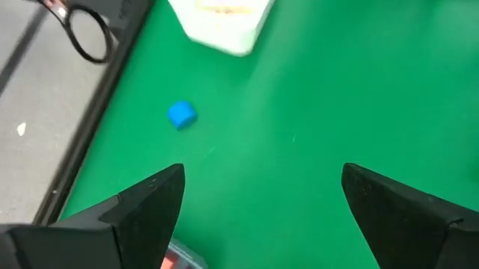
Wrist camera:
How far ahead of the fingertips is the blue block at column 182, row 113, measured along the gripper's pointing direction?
243 mm.

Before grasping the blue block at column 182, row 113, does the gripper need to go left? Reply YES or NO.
YES.

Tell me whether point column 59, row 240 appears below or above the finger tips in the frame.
Below.

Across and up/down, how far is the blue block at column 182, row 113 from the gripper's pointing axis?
Left by 96 mm / down by 31 mm.

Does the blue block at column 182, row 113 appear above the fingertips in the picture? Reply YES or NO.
YES.

